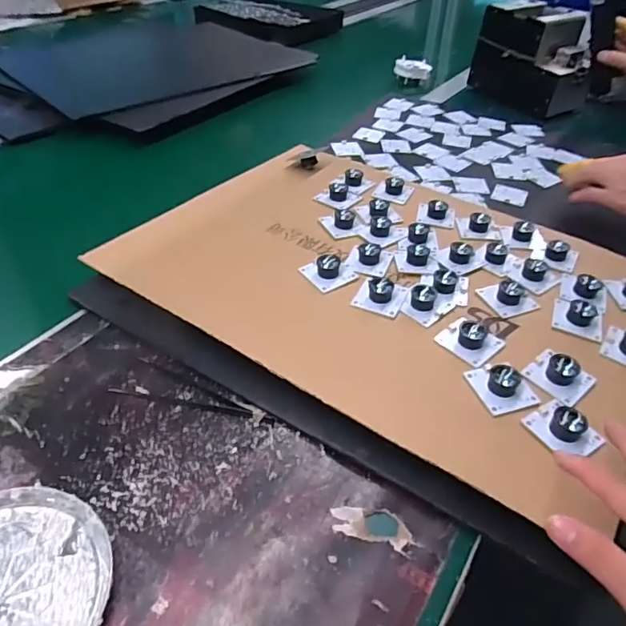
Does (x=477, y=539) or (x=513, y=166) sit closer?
(x=477, y=539)

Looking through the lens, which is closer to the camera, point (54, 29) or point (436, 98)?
point (436, 98)

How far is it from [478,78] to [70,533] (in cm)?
99.3

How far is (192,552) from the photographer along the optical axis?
32.8 centimetres

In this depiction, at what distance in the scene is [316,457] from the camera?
0.383 meters

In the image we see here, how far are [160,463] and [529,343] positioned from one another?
0.310m

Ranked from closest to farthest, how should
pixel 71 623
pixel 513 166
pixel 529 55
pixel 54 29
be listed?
pixel 71 623
pixel 513 166
pixel 529 55
pixel 54 29

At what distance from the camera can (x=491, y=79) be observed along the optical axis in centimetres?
96.9

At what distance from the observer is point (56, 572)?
1.040 feet

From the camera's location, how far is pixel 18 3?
136.7cm

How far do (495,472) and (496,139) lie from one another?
605 millimetres

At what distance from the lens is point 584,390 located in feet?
1.320

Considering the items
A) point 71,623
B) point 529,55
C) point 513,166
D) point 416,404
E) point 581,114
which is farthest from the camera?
point 581,114

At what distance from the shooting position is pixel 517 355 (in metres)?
0.430

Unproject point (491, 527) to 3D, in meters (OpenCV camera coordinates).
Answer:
(0.115, 0.138, 0.337)

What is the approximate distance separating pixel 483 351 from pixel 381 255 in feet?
0.484

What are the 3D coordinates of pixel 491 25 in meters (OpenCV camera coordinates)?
(0.317, -0.513, 0.932)

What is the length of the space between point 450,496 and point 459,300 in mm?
190

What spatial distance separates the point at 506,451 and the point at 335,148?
20.67 inches

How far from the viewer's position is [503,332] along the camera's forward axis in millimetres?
451

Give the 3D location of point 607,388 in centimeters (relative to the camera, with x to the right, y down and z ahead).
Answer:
(23.9, 6.2, 42.6)

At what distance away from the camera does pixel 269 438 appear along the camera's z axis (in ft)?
1.290

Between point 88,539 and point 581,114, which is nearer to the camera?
point 88,539
